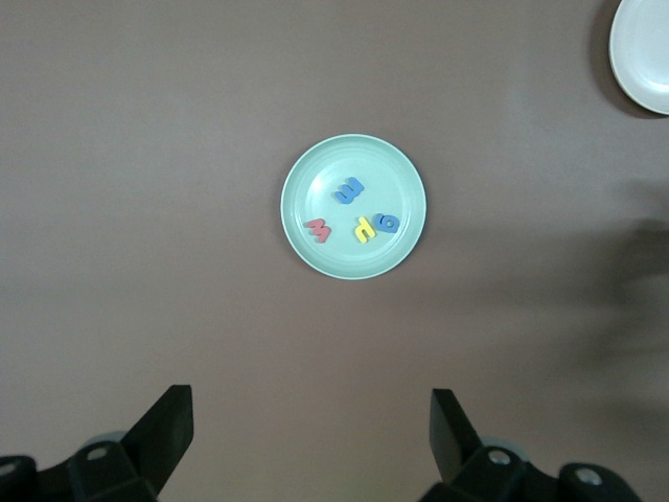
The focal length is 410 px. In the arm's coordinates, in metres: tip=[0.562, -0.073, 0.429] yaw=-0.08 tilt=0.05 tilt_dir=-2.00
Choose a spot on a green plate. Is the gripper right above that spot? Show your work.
Green plate: at (313, 173)
Where the gripper would land: (335, 259)
Error right in the picture: about -0.028 m
Error up in the picture: about 0.123 m
Picture right, in the arm's axes = (cos(yaw), sin(yaw)) = (cos(-0.08), sin(-0.08)) = (0.997, -0.080)
Picture up, in the arm's axes = (-sin(yaw), cos(yaw)) = (0.080, 0.997)
Move = error right * picture right + error up * picture up = -0.028 * (0.997, -0.080) + 0.123 * (0.080, 0.997) = (-0.018, 0.125) m
Goal = tip + move = (0.562, -0.073) + (-0.018, 0.125) = (0.544, 0.052) m
Length of the move = sqrt((-0.018)^2 + 0.125^2) = 0.126 m
Lined up (within 0.02 m)? 0.126 >= 0.02, so no
